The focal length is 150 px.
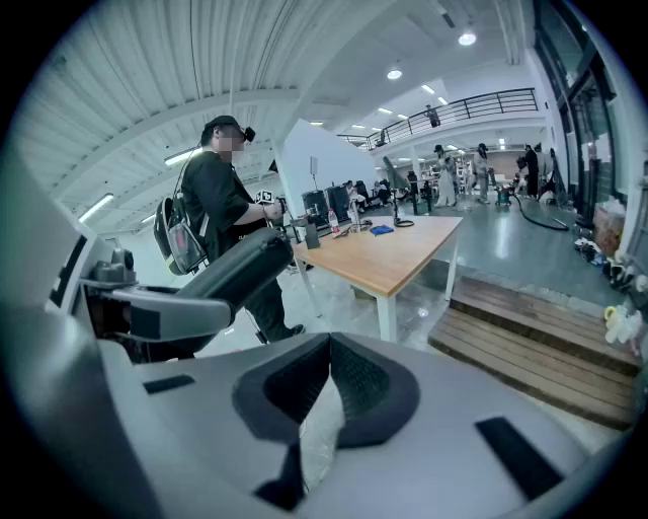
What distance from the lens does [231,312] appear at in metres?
0.116

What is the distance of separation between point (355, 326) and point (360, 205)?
177.91 inches

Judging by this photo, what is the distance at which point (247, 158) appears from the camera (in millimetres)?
3909

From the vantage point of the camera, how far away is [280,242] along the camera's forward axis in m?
0.159

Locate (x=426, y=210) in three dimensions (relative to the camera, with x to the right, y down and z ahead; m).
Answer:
(2.516, -1.191, 3.369)

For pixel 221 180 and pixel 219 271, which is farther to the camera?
pixel 221 180

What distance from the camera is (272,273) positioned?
154 millimetres

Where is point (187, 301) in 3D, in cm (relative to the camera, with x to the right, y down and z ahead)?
(-10.6, 3.3, 9.0)

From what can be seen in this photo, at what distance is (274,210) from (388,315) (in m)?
0.725

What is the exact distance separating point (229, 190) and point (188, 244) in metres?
0.425

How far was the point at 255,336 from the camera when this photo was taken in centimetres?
152.4

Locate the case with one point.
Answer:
[234, 271]

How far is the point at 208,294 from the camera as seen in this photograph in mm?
114

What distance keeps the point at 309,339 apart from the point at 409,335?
129.2 centimetres

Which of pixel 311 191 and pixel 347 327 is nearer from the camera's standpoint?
pixel 347 327

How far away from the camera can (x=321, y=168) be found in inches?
167.78

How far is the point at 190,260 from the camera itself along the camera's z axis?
70.8 centimetres

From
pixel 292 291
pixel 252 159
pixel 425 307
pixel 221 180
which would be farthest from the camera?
pixel 252 159
